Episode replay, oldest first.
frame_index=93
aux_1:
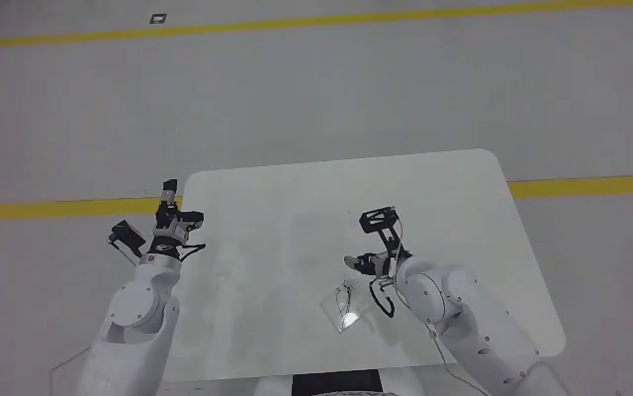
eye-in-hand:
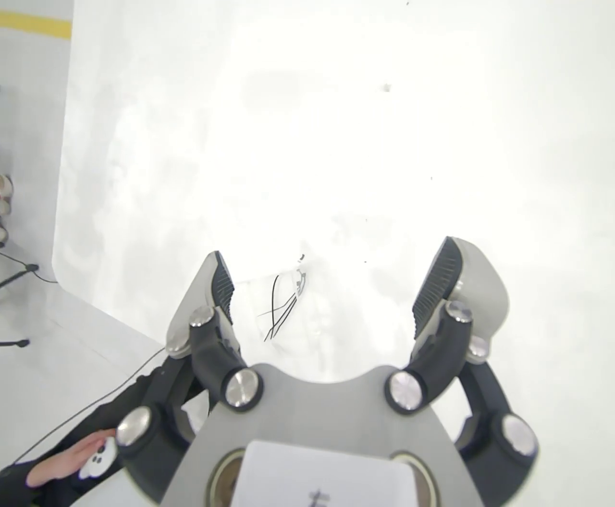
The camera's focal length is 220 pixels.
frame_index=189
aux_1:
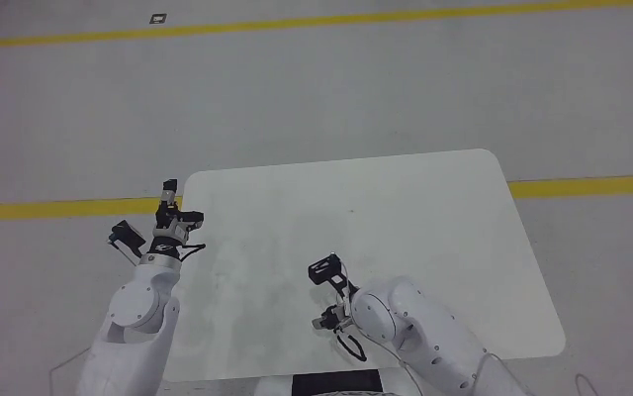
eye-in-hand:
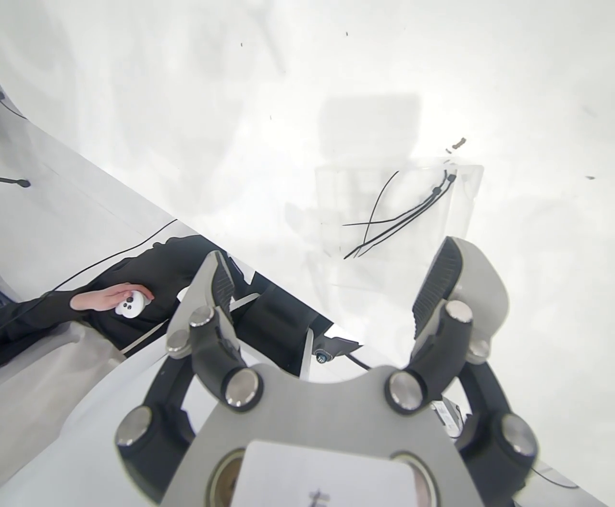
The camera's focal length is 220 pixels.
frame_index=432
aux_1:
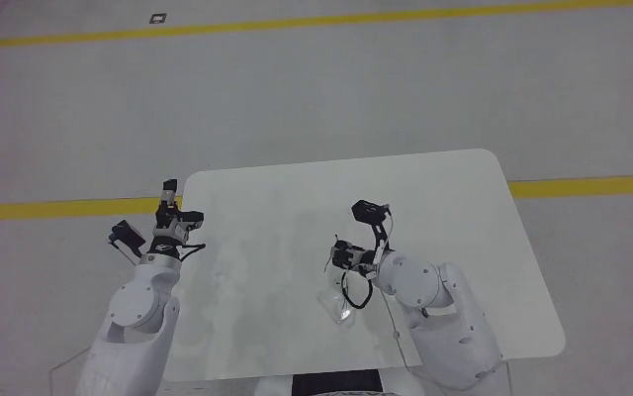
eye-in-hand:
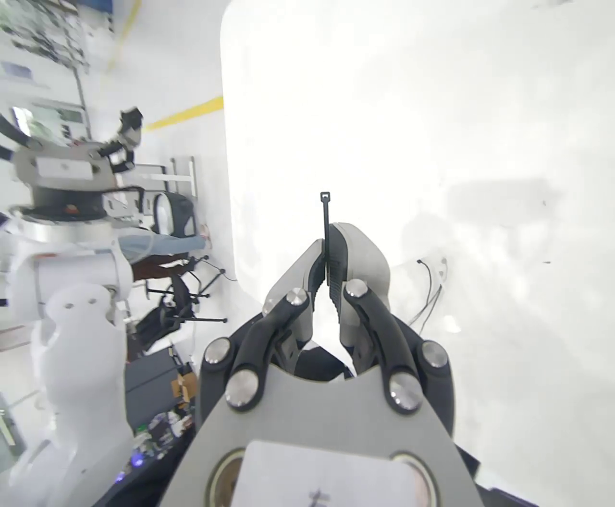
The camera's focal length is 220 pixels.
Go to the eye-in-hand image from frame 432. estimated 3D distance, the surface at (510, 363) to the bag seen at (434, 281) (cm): 9.1
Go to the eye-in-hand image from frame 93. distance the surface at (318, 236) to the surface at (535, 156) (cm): 22.2
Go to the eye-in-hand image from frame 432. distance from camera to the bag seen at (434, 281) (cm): 22.7
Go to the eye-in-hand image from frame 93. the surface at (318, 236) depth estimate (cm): 25.4
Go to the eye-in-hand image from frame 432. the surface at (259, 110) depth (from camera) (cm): 39.1
